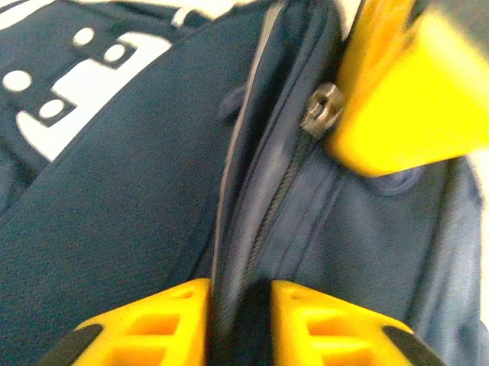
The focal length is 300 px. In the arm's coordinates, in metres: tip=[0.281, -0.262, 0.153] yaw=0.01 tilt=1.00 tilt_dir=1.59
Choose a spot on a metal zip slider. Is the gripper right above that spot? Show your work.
Metal zip slider: pixel (325, 107)
Going straight down, the gripper lands at: (242, 295)
Gap right in the picture ≈ 0.025 m
Gap up in the picture ≈ 0.048 m
Picture right, in the arm's axes = (cos(yaw), sin(yaw)) = (cos(0.01), sin(0.01)) = (1.000, 0.010)
Picture up, in the arm's axes = (-sin(yaw), cos(yaw)) = (-0.010, 1.000)
Move = gap right * picture right + gap up * picture up = 0.025 * (1.000, 0.010) + 0.048 * (-0.010, 1.000) = (0.025, 0.048) m
Goal = tip + move = (0.281, -0.262) + (0.025, 0.048) = (0.306, -0.214) m
Distance to move = sqrt(0.025^2 + 0.048^2) = 0.054 m
Lined up (within 0.02 m)? 0.054 >= 0.02, so no
